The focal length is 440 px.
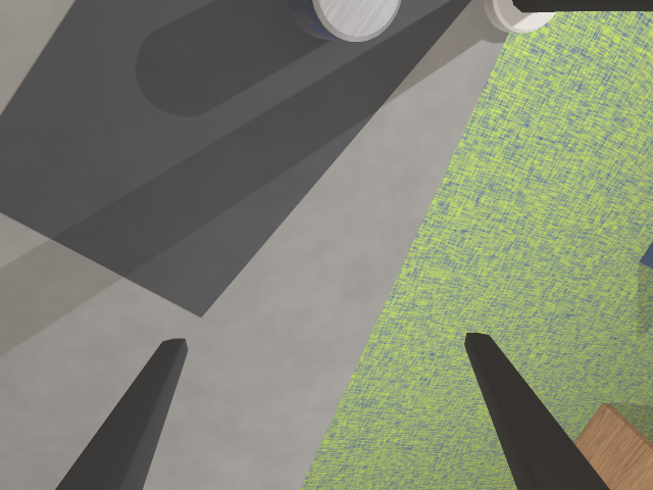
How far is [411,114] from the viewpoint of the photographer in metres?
0.502

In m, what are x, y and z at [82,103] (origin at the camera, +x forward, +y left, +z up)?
(0.416, 0.233, 0.135)

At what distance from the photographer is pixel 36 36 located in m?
0.386

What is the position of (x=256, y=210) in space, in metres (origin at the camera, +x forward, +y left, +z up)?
(0.506, 0.081, 0.040)

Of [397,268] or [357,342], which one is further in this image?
[357,342]

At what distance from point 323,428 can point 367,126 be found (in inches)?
18.65

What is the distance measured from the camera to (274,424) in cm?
66.4

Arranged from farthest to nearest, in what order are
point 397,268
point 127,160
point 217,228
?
1. point 397,268
2. point 217,228
3. point 127,160

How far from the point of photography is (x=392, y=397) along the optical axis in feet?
5.775

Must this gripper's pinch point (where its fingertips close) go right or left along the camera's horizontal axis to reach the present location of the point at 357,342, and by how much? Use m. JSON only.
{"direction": "right", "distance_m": 0.045}

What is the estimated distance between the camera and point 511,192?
1.464 metres

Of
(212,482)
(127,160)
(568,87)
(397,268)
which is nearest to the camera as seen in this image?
(127,160)

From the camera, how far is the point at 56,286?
1.604 ft

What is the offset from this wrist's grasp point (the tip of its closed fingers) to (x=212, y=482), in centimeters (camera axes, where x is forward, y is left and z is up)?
(55.6, 17.9, -34.5)

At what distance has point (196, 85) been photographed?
1.422ft

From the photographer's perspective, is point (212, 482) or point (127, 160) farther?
point (212, 482)

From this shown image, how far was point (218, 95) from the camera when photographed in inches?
17.42

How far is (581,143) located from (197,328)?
141.5cm

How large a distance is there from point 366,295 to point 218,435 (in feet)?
1.004

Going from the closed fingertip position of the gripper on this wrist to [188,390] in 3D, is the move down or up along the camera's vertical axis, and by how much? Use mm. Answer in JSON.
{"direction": "down", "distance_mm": 170}

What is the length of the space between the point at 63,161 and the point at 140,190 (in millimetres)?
74

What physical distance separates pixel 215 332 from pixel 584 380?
2.047 meters

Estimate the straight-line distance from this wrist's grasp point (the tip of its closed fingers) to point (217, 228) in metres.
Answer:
0.397

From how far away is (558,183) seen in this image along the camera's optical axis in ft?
4.903

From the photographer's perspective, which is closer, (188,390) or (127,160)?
(127,160)

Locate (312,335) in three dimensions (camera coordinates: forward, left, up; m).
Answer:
(0.608, 0.019, -0.126)

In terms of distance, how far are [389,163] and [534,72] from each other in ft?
3.381
